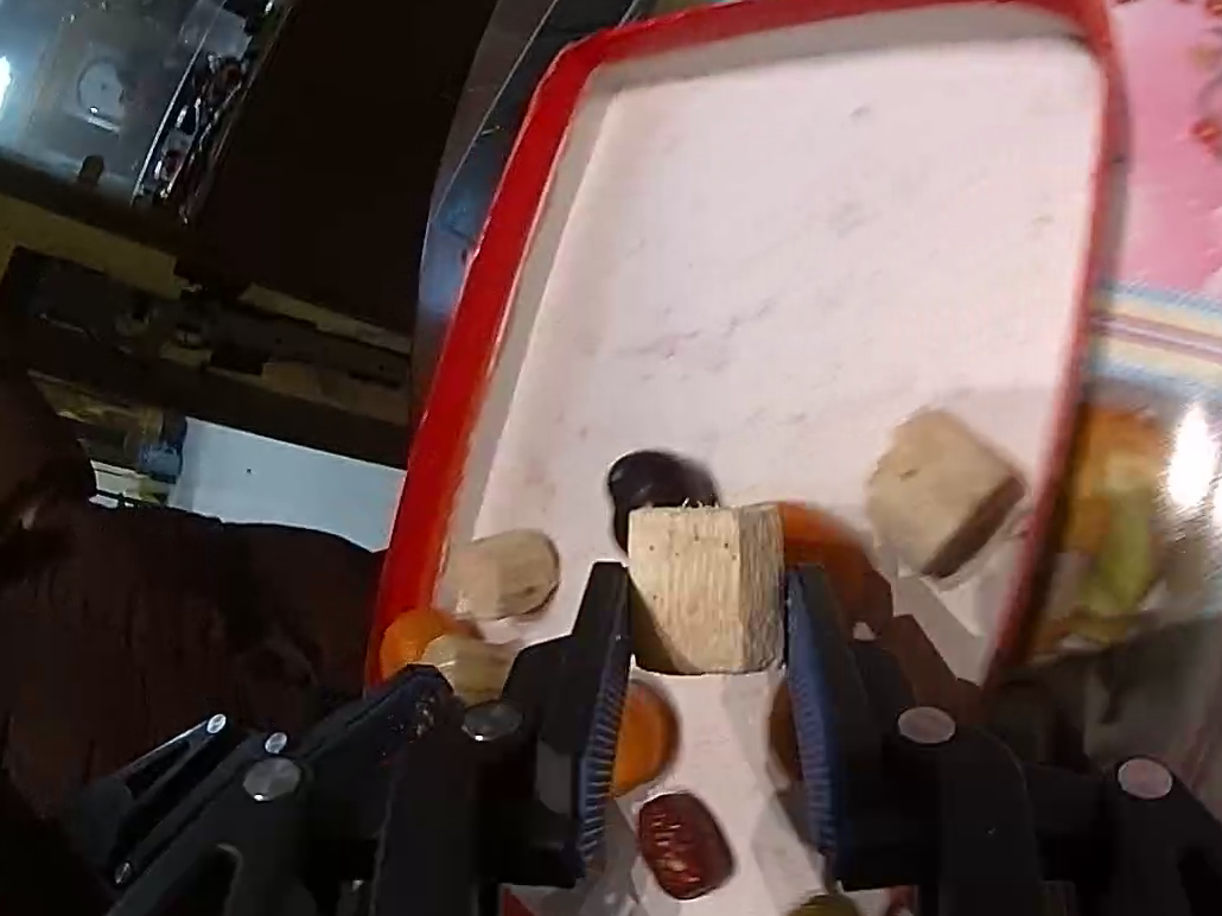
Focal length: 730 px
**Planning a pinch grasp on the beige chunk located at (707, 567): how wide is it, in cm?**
2.4 cm

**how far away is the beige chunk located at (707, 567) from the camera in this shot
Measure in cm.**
11.7 cm

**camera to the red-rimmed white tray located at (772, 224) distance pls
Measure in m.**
0.208 m

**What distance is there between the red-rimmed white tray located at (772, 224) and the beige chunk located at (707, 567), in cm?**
12.2 cm

